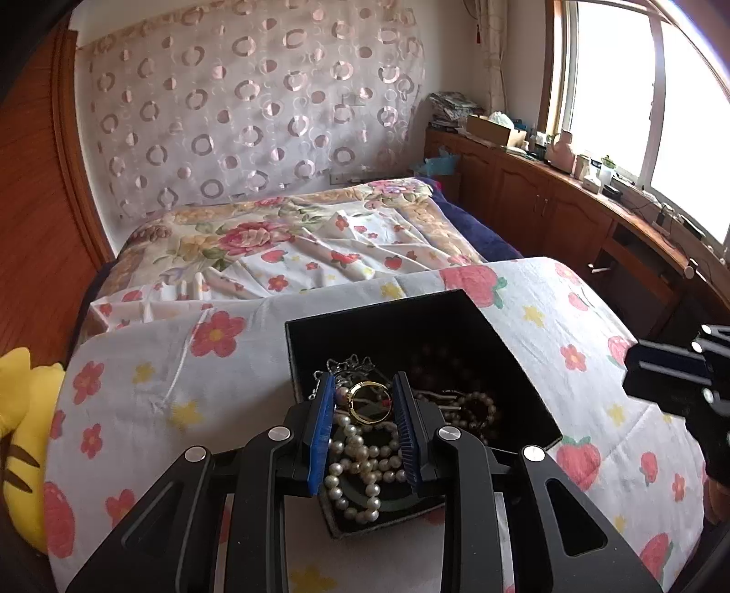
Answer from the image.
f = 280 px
**Question:** Depth reading at pixel <242, 274>? Answer in metres. Digits only.
**Answer:** 0.717

**Question:** How far off is pixel <276, 476> from whoever took this picture? Answer in metres. Digits only.
**Answer:** 0.065

**Question:** What distance separates pixel <472, 147> from the camera? Answer in metres. Digits only.
**Answer:** 1.435

**Question:** If you stretched a string from pixel <242, 274> straight to pixel <195, 238>, how long would it be? Answer in metres. Digits only.
**Answer:** 0.334

**Question:** Check: pixel <195, 238> nearer than 0.4 meters to camera?
**Answer:** nope

